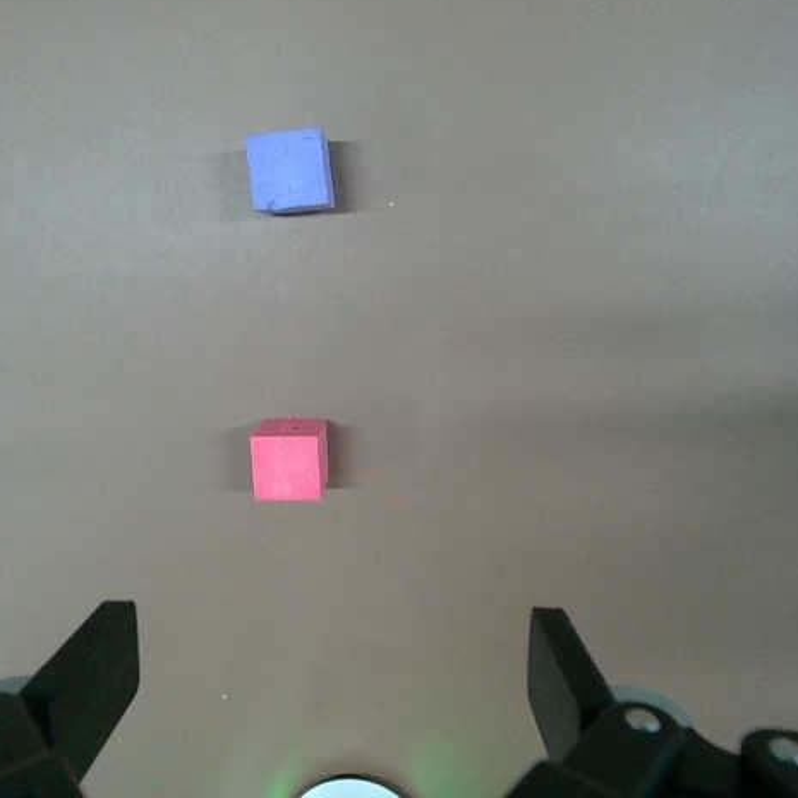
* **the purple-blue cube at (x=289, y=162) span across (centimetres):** 6.4
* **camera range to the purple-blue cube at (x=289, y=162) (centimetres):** 53.0
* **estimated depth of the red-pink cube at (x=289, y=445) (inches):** 22.8
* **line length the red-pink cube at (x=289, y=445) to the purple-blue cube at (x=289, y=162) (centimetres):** 23.5
